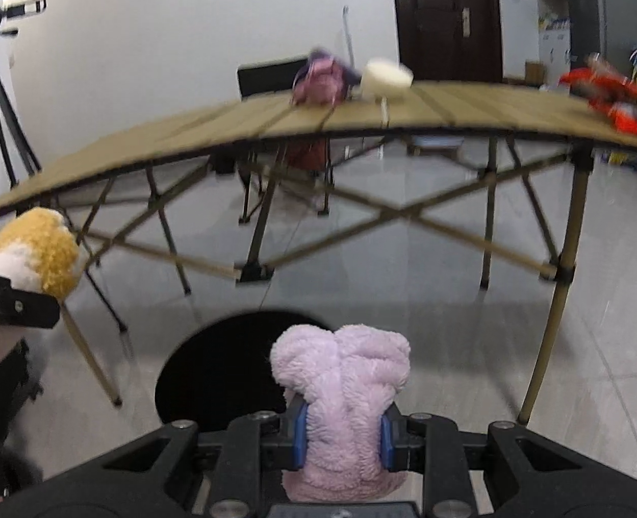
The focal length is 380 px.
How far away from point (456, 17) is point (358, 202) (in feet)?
13.812

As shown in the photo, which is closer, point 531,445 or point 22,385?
point 531,445

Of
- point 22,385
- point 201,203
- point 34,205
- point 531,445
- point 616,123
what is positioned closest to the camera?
point 531,445

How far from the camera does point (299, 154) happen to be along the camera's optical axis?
1678 millimetres

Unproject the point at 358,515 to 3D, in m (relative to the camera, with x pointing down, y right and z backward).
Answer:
(0.042, 0.006, -0.052)

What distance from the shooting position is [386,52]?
1761 millimetres

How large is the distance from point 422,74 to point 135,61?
3.009m

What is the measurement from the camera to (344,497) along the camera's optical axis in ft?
0.360

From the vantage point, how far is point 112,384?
0.789 m

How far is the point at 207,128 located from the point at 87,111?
2356 mm

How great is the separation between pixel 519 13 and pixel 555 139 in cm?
440.5

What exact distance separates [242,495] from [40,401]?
1.054 meters

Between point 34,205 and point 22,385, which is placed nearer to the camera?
point 34,205

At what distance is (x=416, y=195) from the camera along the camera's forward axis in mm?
1507

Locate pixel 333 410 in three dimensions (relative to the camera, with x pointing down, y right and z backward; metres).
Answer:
(0.049, 0.004, -0.116)

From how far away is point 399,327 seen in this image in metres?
0.831

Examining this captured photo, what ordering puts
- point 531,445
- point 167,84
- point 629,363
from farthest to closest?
point 167,84 > point 629,363 > point 531,445

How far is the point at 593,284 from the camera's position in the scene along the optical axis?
86.3 centimetres

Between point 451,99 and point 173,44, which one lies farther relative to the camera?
point 173,44

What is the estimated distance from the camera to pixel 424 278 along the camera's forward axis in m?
0.988

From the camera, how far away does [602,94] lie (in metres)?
0.356

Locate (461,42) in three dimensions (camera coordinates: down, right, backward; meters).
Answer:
(-2.454, 1.500, -3.498)

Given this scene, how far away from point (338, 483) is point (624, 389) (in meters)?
0.782
